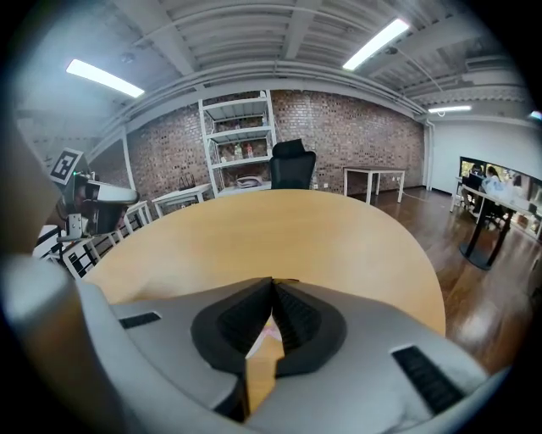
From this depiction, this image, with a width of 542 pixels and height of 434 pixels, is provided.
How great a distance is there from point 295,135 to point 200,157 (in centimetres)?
176.5

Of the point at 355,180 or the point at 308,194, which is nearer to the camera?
the point at 308,194

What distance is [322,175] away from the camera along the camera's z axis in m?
2.415

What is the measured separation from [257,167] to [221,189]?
77.6 cm

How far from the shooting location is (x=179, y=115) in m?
1.681

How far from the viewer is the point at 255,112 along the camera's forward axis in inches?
68.27

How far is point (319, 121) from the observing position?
2039 mm

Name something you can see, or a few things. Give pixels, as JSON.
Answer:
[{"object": "scrap", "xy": [263, 332]}]

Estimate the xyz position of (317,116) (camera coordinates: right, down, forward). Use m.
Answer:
(0.842, -1.879, 1.999)

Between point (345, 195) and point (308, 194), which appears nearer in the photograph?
point (308, 194)

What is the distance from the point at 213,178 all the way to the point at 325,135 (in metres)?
2.167

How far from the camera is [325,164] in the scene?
7.700 ft

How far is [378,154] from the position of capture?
2.375 meters

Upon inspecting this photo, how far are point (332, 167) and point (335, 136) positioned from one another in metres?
0.625

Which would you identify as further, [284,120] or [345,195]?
[345,195]

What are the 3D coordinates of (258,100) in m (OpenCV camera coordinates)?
(-0.178, -1.492, 1.323)

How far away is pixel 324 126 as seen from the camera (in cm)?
208.0

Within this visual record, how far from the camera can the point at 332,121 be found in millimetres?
2054
